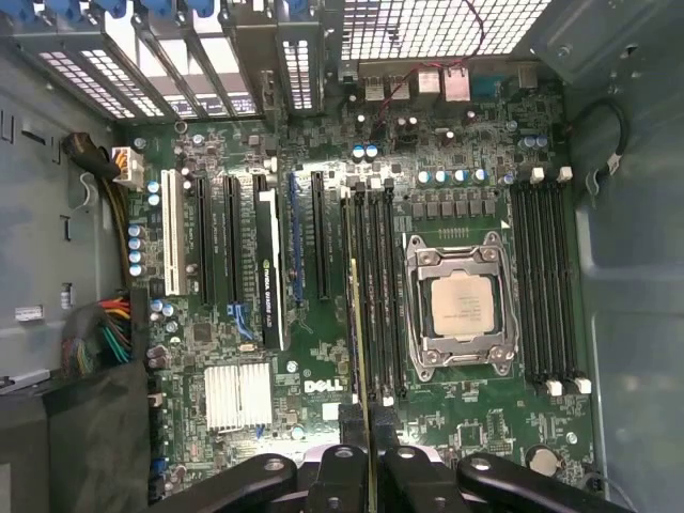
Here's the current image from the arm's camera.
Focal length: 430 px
Prompt: What distance is the socket at (461,306) from the camera at? Use inches.
Response: about 11.6 in

Prompt: Estimate depth: point (290,248). Use inches.
Response: about 10.3 in

Prompt: Report the depth value at the case wall at (631,268). Use inches.
Response: about 10.3 in

Prompt: Can you estimate how far the case wall at (631,268) is from the socket at (461,306)? Use inches.
Response: about 4.2 in

